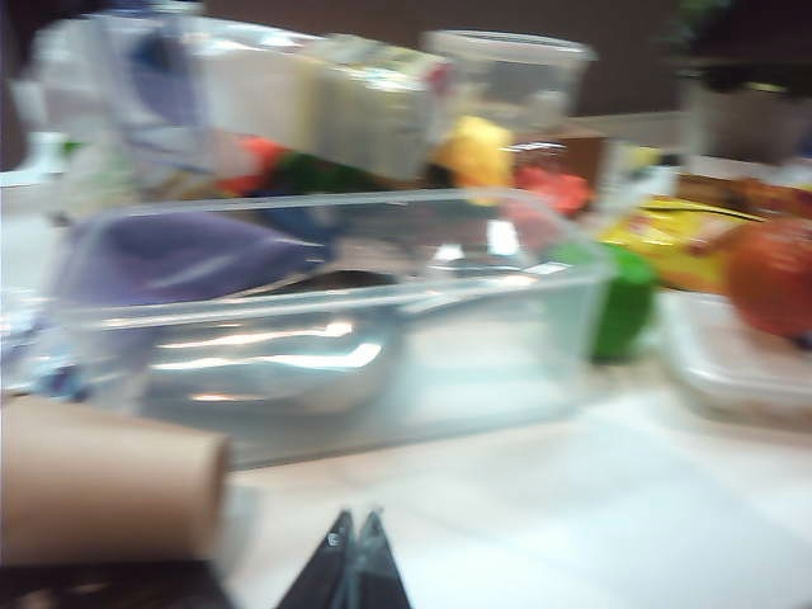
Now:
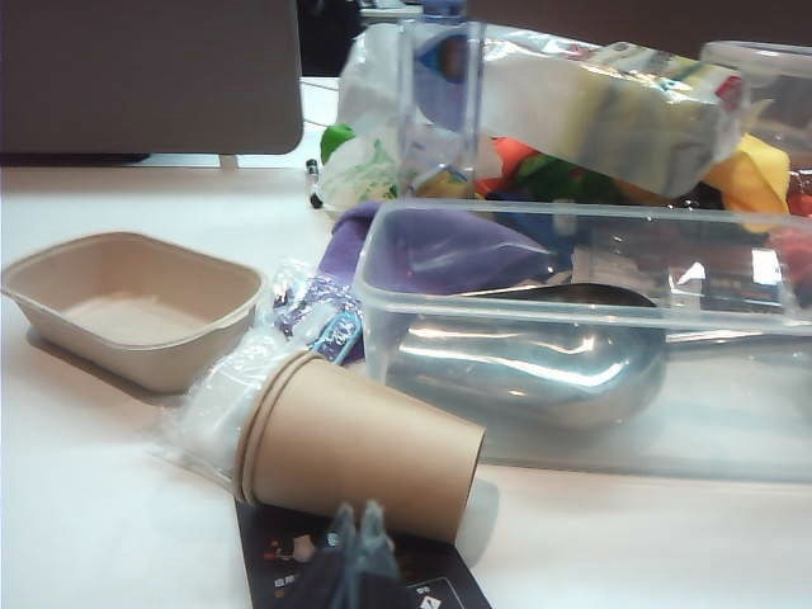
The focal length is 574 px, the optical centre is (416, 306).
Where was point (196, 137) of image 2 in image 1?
out of view
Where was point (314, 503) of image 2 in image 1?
[31, 559]
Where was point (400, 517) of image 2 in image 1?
[135, 549]
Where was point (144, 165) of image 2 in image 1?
out of view
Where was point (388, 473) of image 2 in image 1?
[111, 507]
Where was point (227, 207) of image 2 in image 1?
out of view
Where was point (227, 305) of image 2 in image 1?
out of view
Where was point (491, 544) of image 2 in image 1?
[252, 550]
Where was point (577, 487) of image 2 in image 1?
[341, 470]
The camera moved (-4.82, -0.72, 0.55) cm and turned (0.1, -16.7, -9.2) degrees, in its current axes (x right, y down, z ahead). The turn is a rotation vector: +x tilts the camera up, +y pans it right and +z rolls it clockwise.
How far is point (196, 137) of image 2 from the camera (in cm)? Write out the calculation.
Same point in image 1: out of view, so can't triangulate
Depth by eye ≈ 66.9 cm
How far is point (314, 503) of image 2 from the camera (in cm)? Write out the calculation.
Same point in image 1: (31, 559)
Lens distortion: small
With the camera's turn undone = (31, 559) rotated by (-0.1, 16.7, 9.2) degrees = (209, 482)
Disparity in x = 209 - 314 = -105 px
Pixels from centre = 209 - 416 = -207 px
Depth = (focal length × move right - pixels from centre × move ahead) / disparity = (574 × (-4.82) - (-207) × 0.55) / (-105) = (-2766.68 - (-113.85)) / (-105) = -2652.83 / (-105) = 25.3 cm
